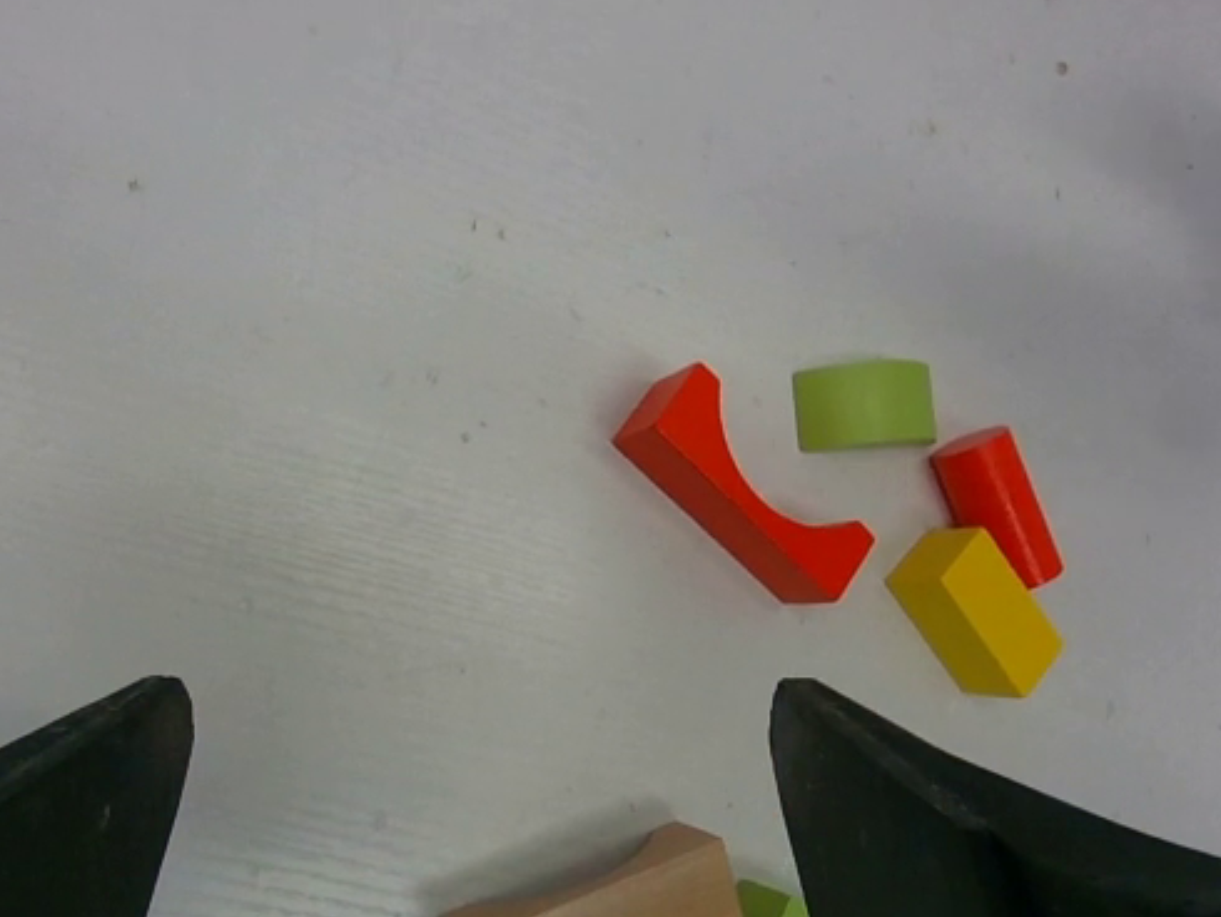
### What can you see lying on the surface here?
There are toy blocks in red, green, yellow and plain wood colours on a whitish surface.

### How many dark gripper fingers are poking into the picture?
Two dark gripper fingers are visible.

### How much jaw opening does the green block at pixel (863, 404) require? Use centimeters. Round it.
3

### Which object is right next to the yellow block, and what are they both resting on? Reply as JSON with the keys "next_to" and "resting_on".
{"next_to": "red cylinder", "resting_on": "whitish surface"}

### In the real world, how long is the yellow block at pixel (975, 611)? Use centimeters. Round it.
6

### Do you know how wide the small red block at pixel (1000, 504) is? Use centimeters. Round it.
2

